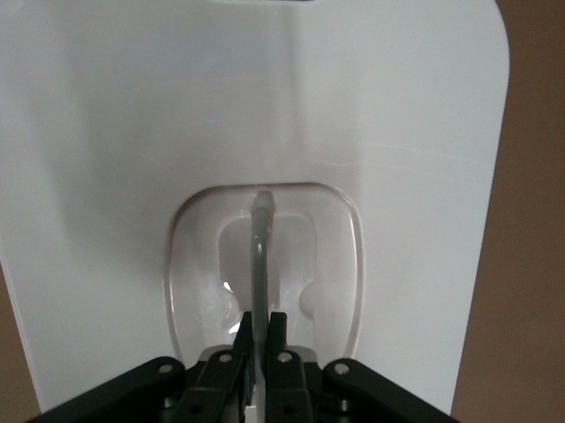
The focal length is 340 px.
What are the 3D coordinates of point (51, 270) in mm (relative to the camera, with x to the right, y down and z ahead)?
(-134, 31, 194)

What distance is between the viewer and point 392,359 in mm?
233

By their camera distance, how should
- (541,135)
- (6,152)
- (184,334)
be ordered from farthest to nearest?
(541,135) → (184,334) → (6,152)

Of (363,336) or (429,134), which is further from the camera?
(363,336)

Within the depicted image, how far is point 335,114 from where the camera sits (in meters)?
0.192

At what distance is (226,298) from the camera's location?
21.0 cm

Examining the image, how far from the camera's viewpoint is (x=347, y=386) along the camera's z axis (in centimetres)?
10.2

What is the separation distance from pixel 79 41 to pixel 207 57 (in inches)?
2.49

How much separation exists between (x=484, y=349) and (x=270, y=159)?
39.2cm

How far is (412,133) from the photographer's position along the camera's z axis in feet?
0.654

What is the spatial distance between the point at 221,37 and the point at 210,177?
7.5 centimetres

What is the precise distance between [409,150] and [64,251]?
207 millimetres

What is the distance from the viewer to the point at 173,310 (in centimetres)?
21.2

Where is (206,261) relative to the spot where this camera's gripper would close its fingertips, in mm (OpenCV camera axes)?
(-38, -34, 45)

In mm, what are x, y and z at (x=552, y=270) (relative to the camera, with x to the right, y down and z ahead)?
(304, 64, 387)

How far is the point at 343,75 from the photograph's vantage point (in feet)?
0.613

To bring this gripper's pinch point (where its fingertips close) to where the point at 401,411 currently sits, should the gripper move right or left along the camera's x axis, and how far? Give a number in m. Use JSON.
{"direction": "right", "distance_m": 0.041}

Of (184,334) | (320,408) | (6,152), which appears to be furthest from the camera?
(184,334)

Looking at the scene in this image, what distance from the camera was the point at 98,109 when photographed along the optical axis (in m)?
0.178

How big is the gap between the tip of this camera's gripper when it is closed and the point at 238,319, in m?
0.050

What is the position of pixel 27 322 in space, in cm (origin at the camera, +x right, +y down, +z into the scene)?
(-15.5, 6.5, 20.4)

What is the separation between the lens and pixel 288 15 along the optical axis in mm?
175

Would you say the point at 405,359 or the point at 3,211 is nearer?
the point at 3,211

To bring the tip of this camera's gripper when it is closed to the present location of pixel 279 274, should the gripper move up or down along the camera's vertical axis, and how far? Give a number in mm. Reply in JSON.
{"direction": "up", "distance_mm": 26}

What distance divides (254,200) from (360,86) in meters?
0.088

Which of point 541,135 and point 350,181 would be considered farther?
point 541,135
